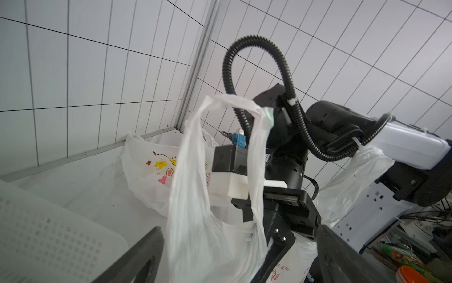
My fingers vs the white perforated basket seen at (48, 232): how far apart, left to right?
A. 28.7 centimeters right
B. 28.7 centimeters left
B. 28.7 centimeters left
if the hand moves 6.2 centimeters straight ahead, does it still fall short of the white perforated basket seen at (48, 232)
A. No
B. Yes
B. Yes
